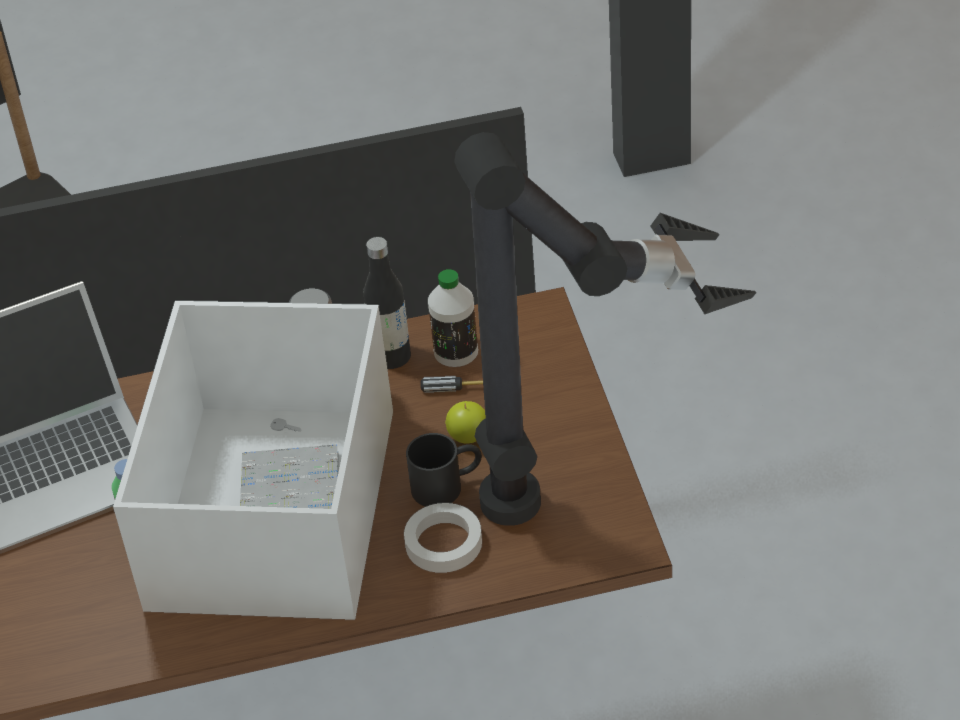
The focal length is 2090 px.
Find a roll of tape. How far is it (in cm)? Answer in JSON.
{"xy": [443, 558], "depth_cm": 291.3}
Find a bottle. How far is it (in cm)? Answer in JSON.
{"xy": [452, 321], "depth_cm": 315.2}
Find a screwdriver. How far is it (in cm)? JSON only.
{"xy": [445, 384], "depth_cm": 316.7}
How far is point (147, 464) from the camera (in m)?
2.89
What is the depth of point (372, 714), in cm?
388.0
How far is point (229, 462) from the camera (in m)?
3.10
